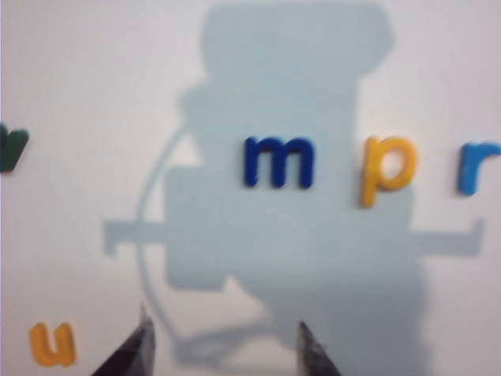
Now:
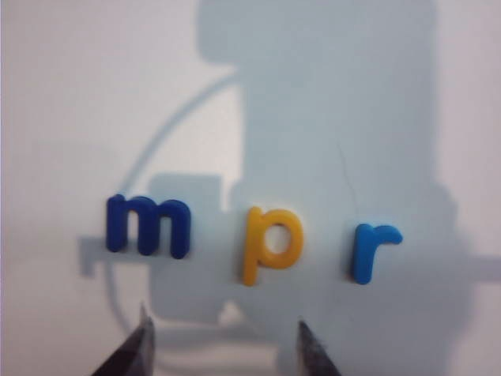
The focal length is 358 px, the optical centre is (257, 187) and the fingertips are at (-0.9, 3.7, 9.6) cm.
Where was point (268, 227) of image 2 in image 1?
[385, 152]
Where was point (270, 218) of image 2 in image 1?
[387, 144]
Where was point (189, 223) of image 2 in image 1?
[314, 155]
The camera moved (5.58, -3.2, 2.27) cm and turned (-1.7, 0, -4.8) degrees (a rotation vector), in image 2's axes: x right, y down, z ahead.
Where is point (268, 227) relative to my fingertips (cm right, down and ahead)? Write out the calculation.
In image 1: (385, 152)
Lens distortion: small
Without the rotation = (385, 152) rotated by (1.7, 0, 4.8) degrees = (388, 152)
Parallax in x = 388 - 268 = 120 px
Pixels from centre = 388 - 257 = 131 px
Depth = (focal length * move right - pixels from centre * move ahead) / parallax = (358 * 5.58 - 131 * 2.27) / 120 = (1997.64 - 297.37) / 120 = 1700.27 / 120 = 14.2 cm
Right of the camera = (x - centre x) * depth / focal length = (268 - 257) * 14.2 / 358 = 0.4 cm
Down from the camera = (y - centre y) * depth / focal length = (227 - 187) * 14.2 / 358 = 1.6 cm
From the fingertips = (right, down, depth) - fingertips = (0.4, 1.6, 14.2) - (-0.9, 3.7, 9.6) = (1.3, -2.1, 4.6) cm
Between the fingers? no
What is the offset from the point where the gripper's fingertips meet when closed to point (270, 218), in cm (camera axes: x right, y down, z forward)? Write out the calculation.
In image 1: (387, 144)
Lens distortion: small
Without the rotation = (387, 144) rotated by (1.7, 0, 4.8) degrees = (391, 144)
Parallax in x = 391 - 270 = 121 px
Pixels from centre = 391 - 257 = 134 px
Depth = (focal length * move right - pixels from centre * move ahead) / parallax = (358 * 5.58 - 134 * 2.27) / 121 = (1997.64 - 304.18) / 121 = 1693.46 / 121 = 14.0 cm
Right of the camera = (x - centre x) * depth / focal length = (270 - 257) * 14.0 / 358 = 0.5 cm
Down from the camera = (y - centre y) * depth / focal length = (218 - 187) * 14.0 / 358 = 1.2 cm
From the fingertips = (right, down, depth) - fingertips = (0.5, 1.2, 14.0) - (-0.9, 3.7, 9.6) = (1.4, -2.5, 4.4) cm
Between the fingers? no
